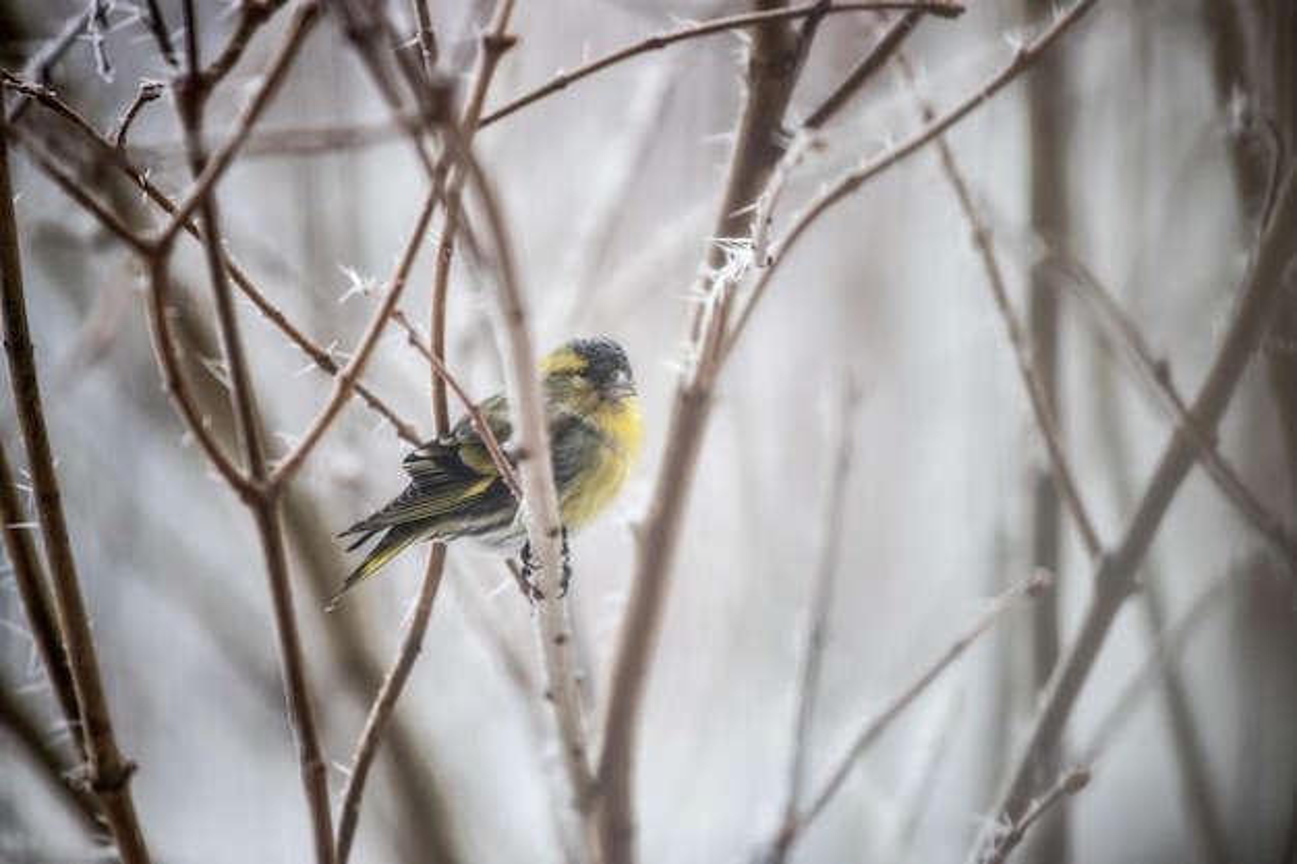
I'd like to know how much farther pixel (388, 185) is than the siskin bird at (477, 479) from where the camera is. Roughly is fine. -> 7 inches
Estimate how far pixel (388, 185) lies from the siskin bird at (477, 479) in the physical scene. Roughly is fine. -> 9 inches
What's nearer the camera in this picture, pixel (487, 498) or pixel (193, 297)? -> Pixel (487, 498)
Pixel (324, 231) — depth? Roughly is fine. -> 26 inches
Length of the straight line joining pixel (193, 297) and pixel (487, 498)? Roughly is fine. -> 6 inches
